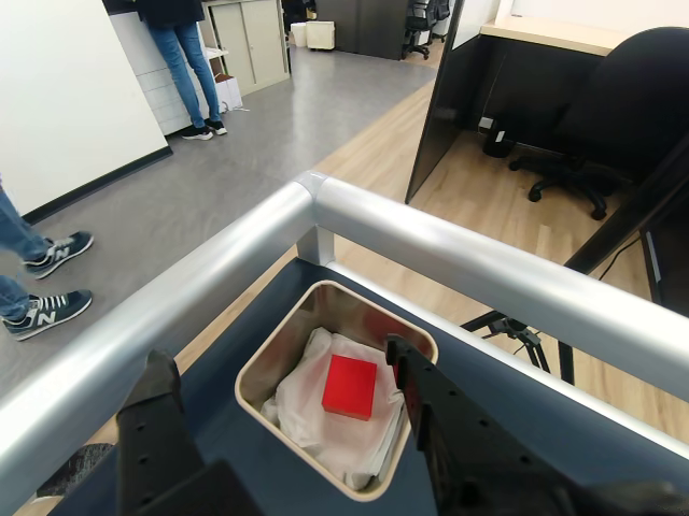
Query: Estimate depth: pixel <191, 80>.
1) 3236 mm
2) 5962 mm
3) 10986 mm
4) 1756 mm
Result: 4)
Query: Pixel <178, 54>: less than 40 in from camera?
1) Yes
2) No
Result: 2)
